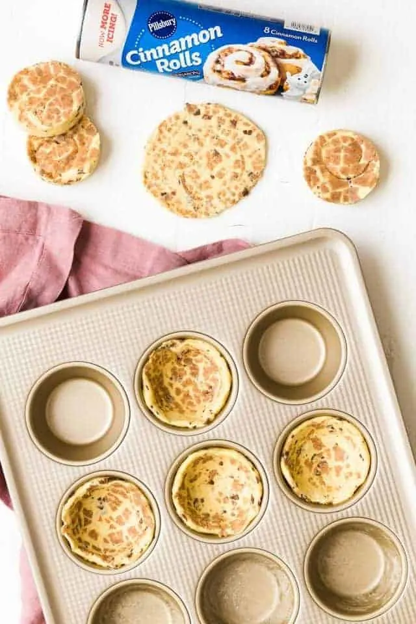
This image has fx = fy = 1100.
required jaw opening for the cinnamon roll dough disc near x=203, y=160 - 89 millimetres
